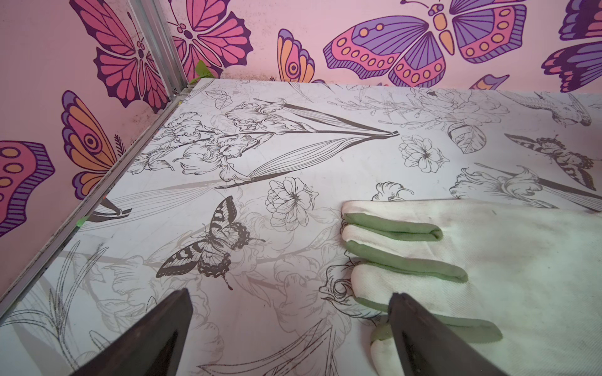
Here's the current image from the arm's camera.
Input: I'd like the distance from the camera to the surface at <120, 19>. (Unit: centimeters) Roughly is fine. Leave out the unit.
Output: 32
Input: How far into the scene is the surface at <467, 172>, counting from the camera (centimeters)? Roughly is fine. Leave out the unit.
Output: 24
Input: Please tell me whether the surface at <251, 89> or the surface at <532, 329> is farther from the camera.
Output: surface at <251, 89>
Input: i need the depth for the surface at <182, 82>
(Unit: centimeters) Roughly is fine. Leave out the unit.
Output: 43
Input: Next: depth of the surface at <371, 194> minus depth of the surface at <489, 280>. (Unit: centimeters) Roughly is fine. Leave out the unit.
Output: 7
